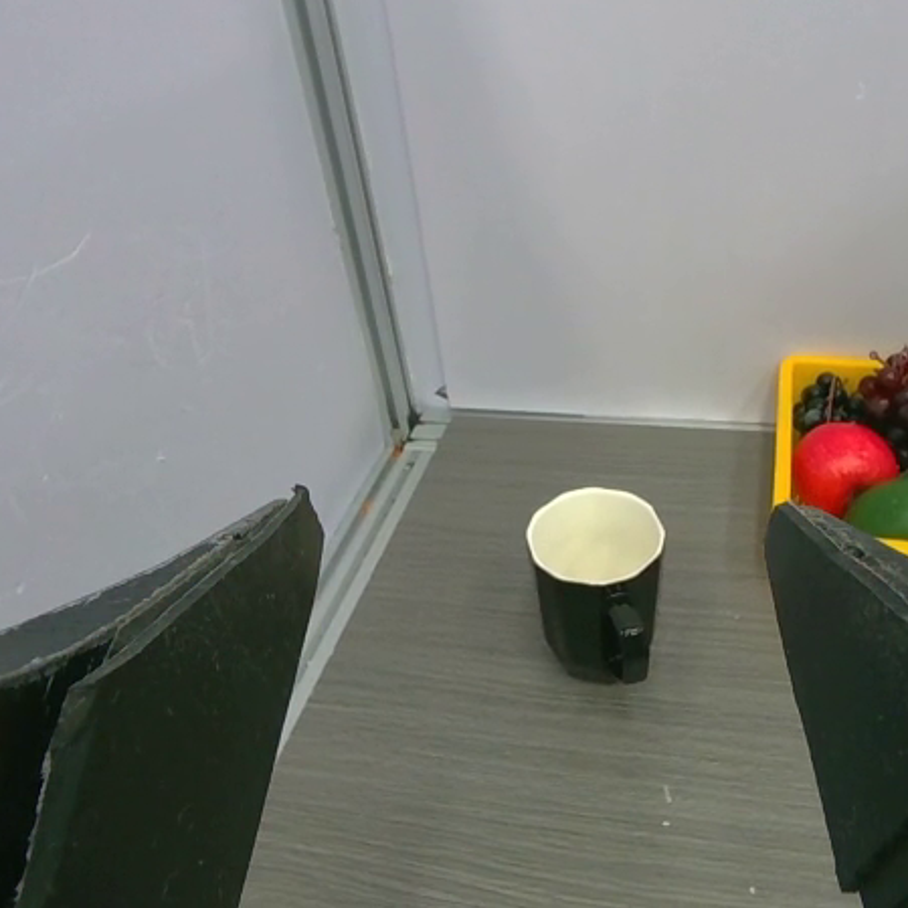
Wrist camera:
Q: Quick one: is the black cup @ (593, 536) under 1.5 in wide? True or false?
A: false
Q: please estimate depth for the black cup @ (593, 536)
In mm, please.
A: I'd say 517 mm.
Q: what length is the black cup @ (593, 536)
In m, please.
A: I'd guess 0.118 m.
